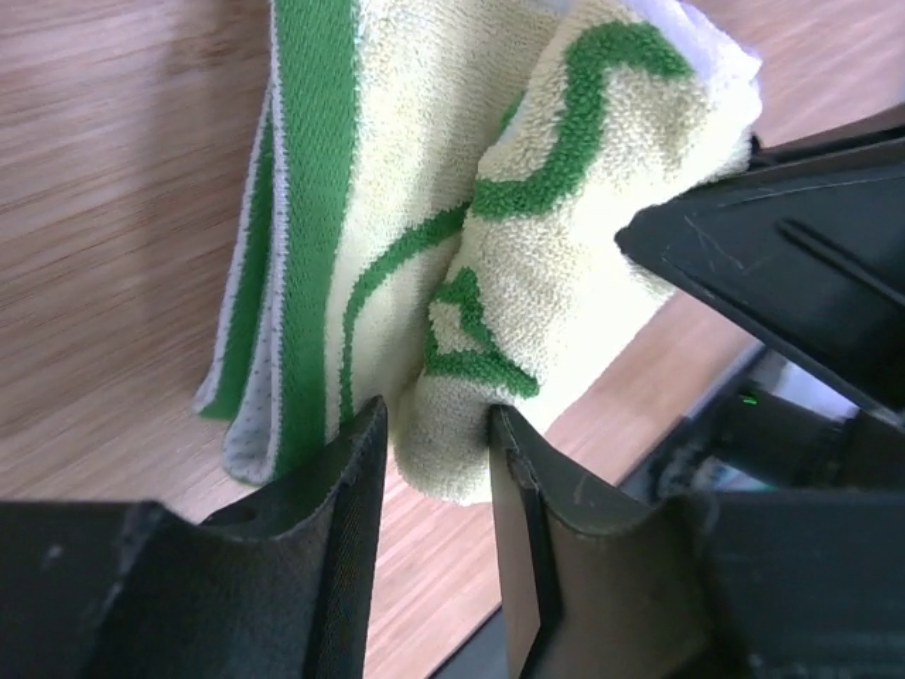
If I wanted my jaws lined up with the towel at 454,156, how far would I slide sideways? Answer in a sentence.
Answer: To be in line with the towel at 454,156, the fingertips should slide 0.4 cm right.
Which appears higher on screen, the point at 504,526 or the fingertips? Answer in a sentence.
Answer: The fingertips are higher in the picture.
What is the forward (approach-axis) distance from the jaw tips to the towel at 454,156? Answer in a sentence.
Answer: Only counting the approach direction, the towel at 454,156 is forward of the fingertip plane by 3.9 cm.
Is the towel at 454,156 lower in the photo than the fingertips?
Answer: No.
